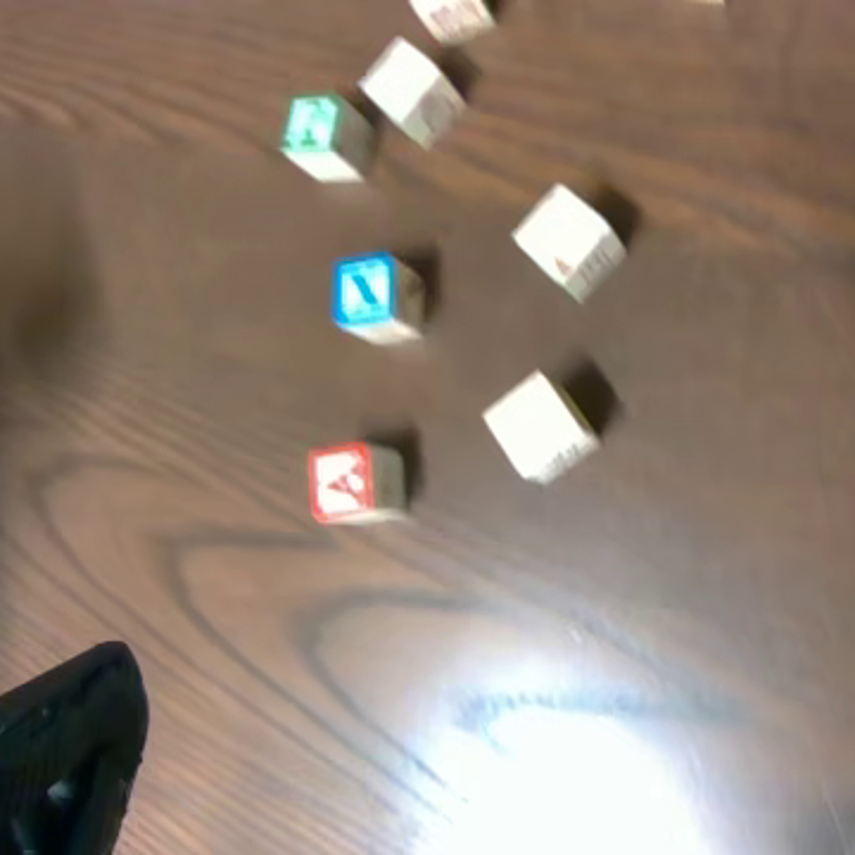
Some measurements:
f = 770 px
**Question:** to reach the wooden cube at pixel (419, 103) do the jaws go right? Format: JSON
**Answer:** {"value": false}

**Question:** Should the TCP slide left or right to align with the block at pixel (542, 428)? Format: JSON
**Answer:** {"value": "right"}

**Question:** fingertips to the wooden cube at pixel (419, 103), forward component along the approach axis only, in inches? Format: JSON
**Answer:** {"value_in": 12.4}

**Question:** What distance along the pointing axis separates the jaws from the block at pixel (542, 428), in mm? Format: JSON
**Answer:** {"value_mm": 206}

